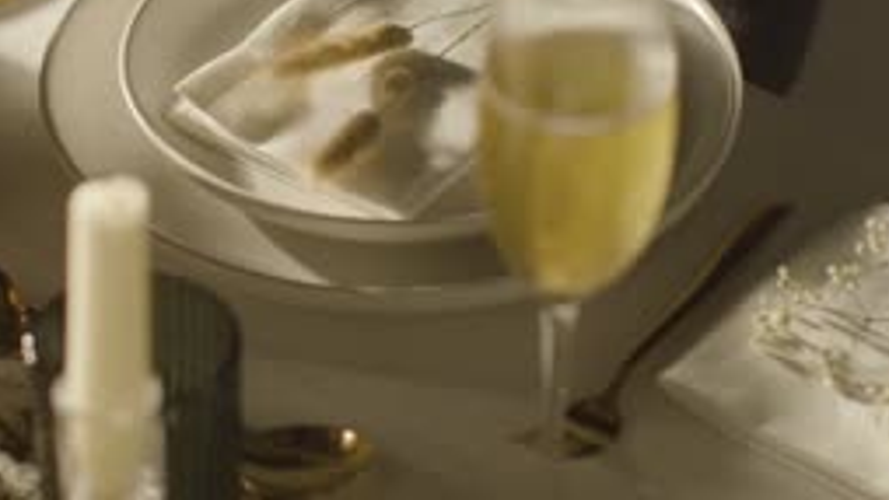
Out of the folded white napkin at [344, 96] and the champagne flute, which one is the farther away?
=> The folded white napkin
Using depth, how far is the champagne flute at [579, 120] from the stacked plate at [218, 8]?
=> 0.37 meters
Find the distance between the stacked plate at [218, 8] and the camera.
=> 1.72 meters
